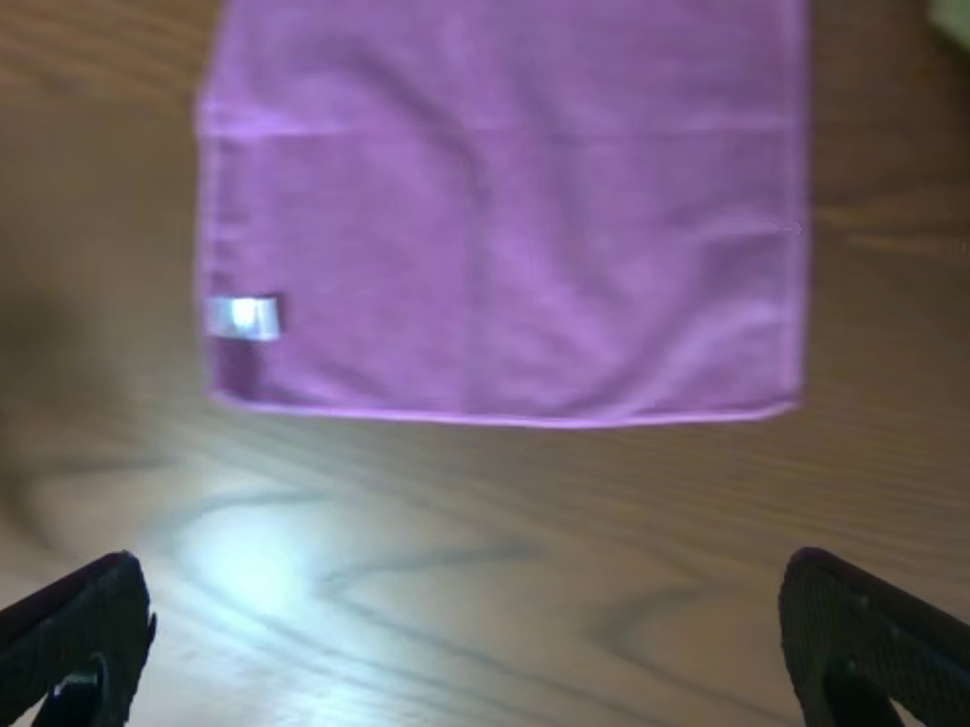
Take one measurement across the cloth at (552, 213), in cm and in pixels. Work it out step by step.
True size ≈ 30.2 cm
Edge pixels: (203, 213), (805, 213)
Apparent size = 805 - 203 = 602 px
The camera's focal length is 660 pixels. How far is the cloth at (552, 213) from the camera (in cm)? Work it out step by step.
Distance = focal length × true size / apparent size = 660 × 30.2 / 602 = 33.1 cm
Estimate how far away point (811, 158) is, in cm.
31.4
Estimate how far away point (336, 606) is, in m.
0.34
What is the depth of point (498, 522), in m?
0.33
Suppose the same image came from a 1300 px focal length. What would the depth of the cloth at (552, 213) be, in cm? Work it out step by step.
Distance = focal length × true size / apparent size = 1300 × 30.2 / 602 = 65.2 cm
